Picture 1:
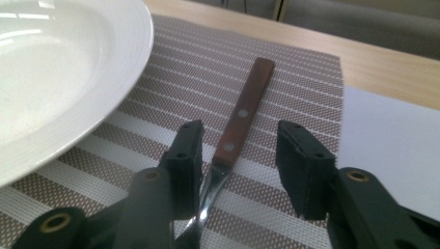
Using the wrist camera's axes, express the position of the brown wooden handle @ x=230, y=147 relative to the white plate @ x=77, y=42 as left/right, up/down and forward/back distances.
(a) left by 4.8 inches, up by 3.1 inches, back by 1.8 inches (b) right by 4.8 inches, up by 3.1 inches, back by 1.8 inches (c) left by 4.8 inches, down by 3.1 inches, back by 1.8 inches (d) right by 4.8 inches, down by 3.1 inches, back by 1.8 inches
d
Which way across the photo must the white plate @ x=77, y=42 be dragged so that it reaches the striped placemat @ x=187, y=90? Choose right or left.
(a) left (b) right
b
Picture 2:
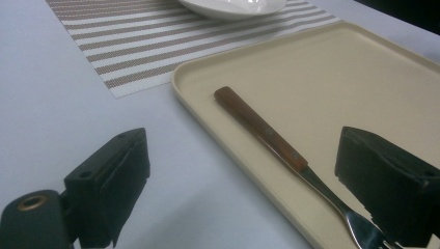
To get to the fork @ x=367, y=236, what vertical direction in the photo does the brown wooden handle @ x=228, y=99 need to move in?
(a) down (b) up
a
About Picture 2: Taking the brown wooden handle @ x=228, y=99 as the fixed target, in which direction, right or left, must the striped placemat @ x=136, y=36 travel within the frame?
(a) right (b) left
a
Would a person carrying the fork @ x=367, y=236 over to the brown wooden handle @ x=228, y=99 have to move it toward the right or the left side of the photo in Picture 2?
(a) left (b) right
a
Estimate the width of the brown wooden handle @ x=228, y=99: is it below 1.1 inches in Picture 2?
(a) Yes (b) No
a
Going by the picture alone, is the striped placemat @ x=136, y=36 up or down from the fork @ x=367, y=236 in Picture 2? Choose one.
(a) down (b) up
b
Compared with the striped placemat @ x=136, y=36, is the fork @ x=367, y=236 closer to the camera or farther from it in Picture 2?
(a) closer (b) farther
a
